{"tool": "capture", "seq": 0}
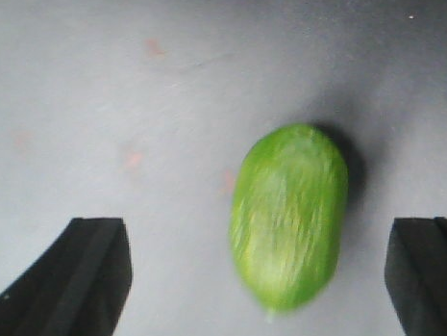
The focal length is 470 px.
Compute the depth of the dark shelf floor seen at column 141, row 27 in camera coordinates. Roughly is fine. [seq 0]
approx. 10 inches
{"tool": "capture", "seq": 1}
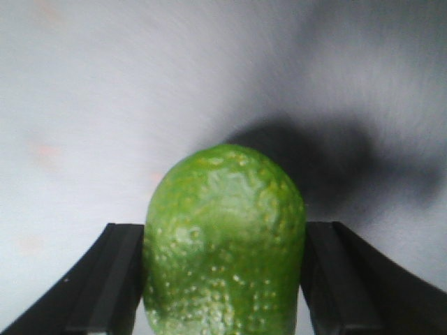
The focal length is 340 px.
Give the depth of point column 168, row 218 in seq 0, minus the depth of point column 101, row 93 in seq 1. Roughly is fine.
4 inches
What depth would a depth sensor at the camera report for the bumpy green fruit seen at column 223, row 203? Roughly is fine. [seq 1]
approx. 4 inches
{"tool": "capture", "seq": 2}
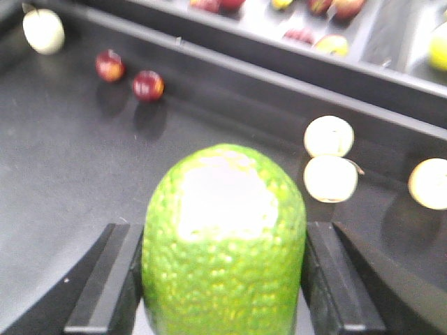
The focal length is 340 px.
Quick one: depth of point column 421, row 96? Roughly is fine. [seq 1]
approx. 5 inches
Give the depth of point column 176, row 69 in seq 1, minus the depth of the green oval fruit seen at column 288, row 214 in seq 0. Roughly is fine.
-3 inches
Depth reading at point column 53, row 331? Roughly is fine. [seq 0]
approx. 3 inches
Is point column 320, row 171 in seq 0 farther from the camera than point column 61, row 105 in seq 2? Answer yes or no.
no
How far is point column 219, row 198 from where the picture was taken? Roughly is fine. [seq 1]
approx. 4 inches
